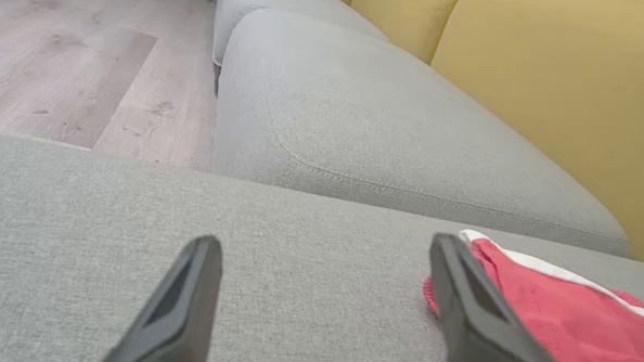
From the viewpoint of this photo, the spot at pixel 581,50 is 103.3 centimeters away.
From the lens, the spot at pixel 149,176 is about 37.5 centimeters away.
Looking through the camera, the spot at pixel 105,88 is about 152.1 centimeters away.
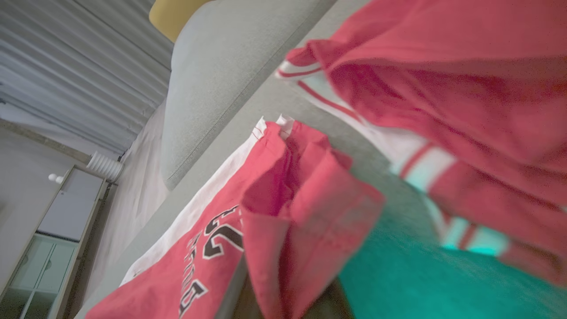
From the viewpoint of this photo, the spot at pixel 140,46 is 267.5 centimeters away.
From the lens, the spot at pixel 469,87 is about 7.3 centimeters away.
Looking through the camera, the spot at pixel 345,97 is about 11.4 centimeters away.
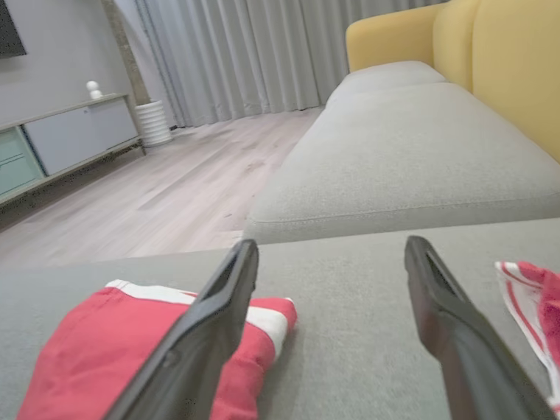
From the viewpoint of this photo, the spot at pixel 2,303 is 45.7 centimeters away.
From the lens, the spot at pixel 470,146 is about 64.8 centimeters away.
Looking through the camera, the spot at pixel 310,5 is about 321.2 centimeters away.
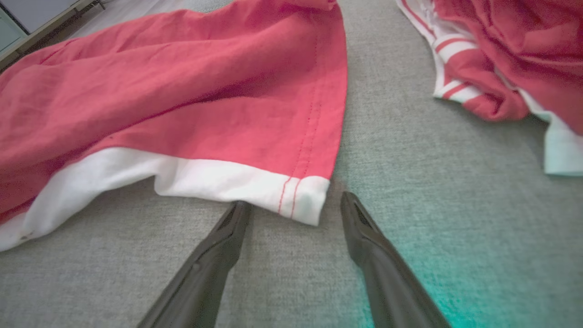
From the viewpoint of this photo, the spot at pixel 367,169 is 10.3 centimeters away.
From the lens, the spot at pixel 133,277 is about 9.7 centimeters away.
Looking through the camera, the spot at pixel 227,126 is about 11.6 centimeters away.
